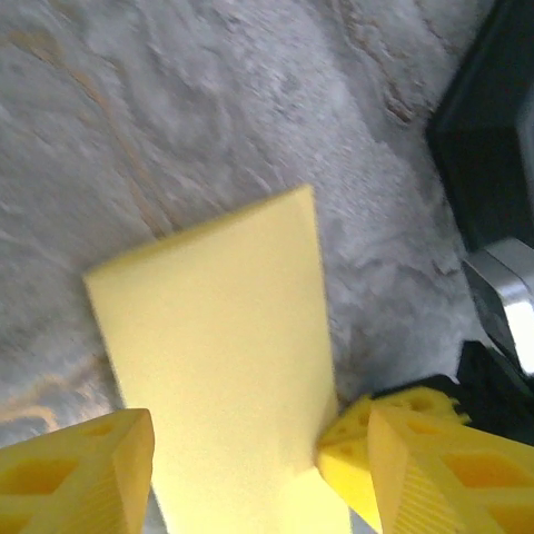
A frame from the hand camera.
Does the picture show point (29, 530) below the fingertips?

Yes.

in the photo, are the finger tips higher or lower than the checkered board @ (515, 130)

Lower.

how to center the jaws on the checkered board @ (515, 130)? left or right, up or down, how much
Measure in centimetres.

12.0 cm right, then 4.2 cm up.

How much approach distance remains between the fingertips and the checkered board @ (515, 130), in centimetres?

14.3 cm.

